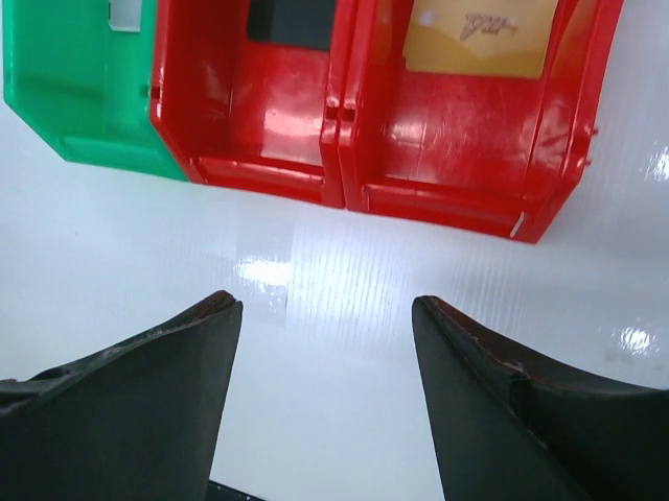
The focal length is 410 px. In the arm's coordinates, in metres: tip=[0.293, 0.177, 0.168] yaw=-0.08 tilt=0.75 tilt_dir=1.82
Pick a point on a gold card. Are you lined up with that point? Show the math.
Gold card: at (461, 37)
Going straight down, the gripper lands at: (391, 241)
Error right in the picture ≈ 0.041 m
Error up in the picture ≈ 0.136 m
Picture right, in the arm's axes = (cos(yaw), sin(yaw)) = (cos(-0.08), sin(-0.08)) = (0.997, -0.080)
Picture up, in the arm's axes = (-sin(yaw), cos(yaw)) = (0.080, 0.997)
Move = error right × picture right + error up × picture up = 0.041 × (0.997, -0.080) + 0.136 × (0.080, 0.997) = (0.052, 0.132) m
Goal = tip + move = (0.293, 0.177) + (0.052, 0.132) = (0.345, 0.309) m
Distance to move = √(0.052² + 0.132²) = 0.142 m
Lined up (within 0.02 m)? 0.142 ≥ 0.02, so no
